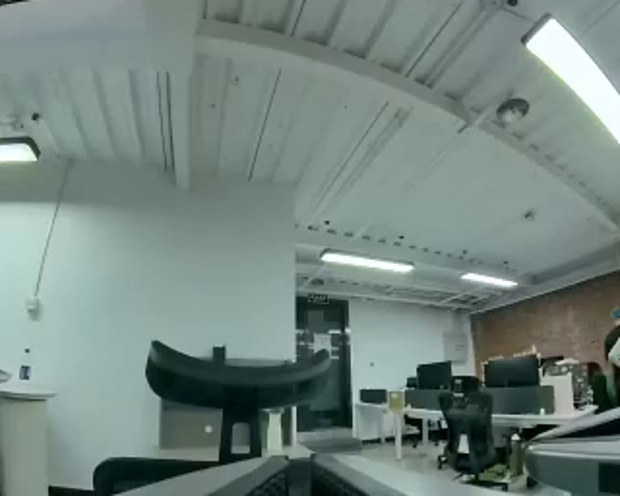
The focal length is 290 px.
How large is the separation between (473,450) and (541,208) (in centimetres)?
278.2

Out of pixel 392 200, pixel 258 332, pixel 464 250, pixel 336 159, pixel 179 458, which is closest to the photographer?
pixel 179 458

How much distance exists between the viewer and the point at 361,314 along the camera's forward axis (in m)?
5.103

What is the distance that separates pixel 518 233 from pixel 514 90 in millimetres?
2437

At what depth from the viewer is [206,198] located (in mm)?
2441

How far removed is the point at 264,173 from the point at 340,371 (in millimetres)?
3581

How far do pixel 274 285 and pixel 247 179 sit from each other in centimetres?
104.7

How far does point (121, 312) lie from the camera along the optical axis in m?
1.790

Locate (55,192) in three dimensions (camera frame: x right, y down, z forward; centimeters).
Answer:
(-205.6, -56.1, 198.2)

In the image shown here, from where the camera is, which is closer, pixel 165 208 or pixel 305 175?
pixel 165 208

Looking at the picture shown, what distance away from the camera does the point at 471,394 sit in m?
2.070

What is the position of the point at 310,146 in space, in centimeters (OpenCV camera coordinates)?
(1.0, -82.9, 239.9)

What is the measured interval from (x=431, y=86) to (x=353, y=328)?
3.954 m

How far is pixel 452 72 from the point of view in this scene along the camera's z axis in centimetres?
175.5

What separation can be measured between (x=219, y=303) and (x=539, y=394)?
9.111 ft

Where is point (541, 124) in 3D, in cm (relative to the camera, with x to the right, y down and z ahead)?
(179.9, -105.9, 199.0)

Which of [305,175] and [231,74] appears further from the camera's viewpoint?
[305,175]

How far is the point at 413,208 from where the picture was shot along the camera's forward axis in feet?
10.492

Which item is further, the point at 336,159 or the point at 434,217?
the point at 434,217

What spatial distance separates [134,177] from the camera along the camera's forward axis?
229.3 cm

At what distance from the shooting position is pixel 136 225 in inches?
83.20

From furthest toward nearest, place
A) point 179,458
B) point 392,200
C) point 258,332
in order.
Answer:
point 392,200 > point 258,332 > point 179,458

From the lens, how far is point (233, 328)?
203.0 centimetres
